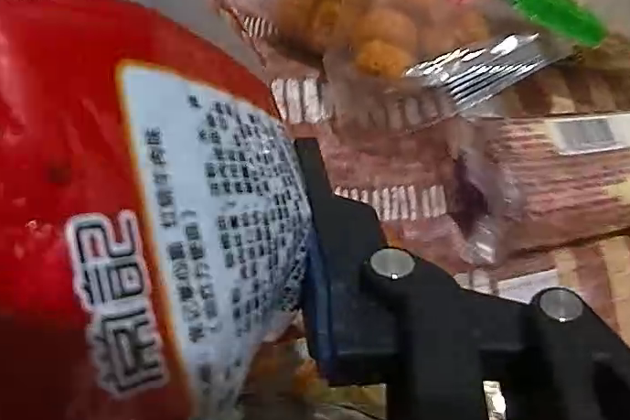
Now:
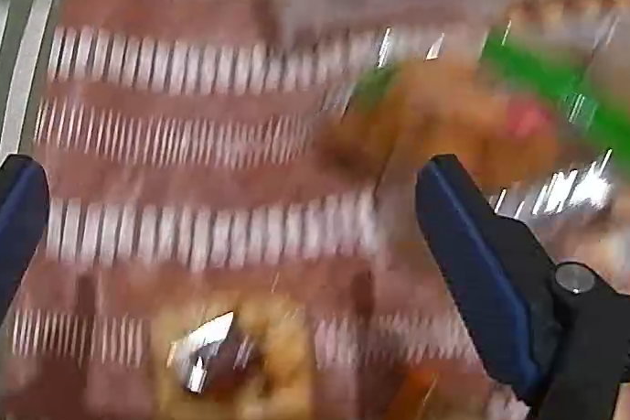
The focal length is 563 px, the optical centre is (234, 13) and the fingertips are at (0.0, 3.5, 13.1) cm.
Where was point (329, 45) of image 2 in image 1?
out of view
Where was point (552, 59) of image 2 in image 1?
out of view
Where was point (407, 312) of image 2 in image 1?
[350, 182]
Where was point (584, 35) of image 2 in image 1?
out of view
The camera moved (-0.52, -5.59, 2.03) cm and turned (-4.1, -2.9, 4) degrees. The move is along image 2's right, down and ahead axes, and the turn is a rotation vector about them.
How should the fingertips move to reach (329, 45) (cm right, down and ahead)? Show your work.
In image 1: out of view, so can't triangulate
Depth ≈ 22.5 cm
Right of the camera = (x - centre x) × depth / focal length = (329 - 234) × 22.5 / 563 = 3.8 cm
Down from the camera = (y - centre y) × depth / focal length = (45 - 13) × 22.5 / 563 = 1.3 cm
Offset = (right, down, depth) - fingertips = (3.8, 1.3, 22.5) - (0.0, 3.5, 13.1) = (3.8, -2.2, 9.4) cm
Between the fingers? no
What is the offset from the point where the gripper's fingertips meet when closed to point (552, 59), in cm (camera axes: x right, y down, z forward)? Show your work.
In image 1: out of view, so can't triangulate
Depth ≈ 16.1 cm
Right of the camera ≈ 10.3 cm
Down from the camera ≈ 1.5 cm
Offset = (right, down, depth) - fingertips = (10.3, 1.5, 16.1) - (0.0, 3.5, 13.1) = (10.3, -2.0, 3.0) cm
Between the fingers? no
